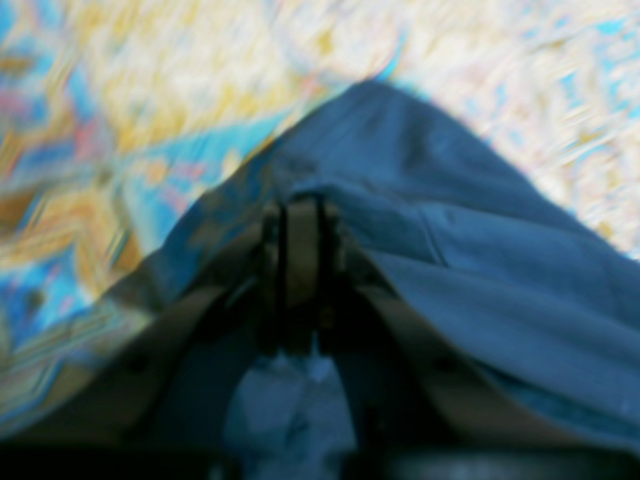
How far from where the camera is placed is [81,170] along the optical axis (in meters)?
0.148

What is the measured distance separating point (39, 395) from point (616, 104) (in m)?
0.426

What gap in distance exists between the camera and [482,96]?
0.822 feet

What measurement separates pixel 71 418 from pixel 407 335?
0.056 m

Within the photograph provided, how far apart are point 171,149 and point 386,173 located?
0.352 ft

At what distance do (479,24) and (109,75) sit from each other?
0.232 meters

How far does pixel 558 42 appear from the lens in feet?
0.954

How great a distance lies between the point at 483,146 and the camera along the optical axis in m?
0.235

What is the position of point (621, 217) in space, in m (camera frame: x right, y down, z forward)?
(0.235, -0.017, 0.305)

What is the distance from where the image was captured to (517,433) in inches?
2.05

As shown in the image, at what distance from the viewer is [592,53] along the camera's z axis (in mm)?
310

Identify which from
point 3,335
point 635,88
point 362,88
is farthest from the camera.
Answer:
point 635,88

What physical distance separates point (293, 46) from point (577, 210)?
0.761 feet

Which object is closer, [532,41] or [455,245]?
[455,245]

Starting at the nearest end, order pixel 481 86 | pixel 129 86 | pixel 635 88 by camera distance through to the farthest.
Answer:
1. pixel 129 86
2. pixel 481 86
3. pixel 635 88

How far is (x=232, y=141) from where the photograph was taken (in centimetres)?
17.6

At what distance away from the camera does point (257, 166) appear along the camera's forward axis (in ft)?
0.581

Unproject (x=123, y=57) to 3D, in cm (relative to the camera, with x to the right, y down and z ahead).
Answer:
(-8.6, -8.0, 16.0)

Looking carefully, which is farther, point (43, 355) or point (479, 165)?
point (479, 165)

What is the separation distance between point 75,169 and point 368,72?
156 mm

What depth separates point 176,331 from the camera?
70 millimetres

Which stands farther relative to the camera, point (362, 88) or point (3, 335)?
point (362, 88)

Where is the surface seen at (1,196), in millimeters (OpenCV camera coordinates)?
(-121, -16, 136)
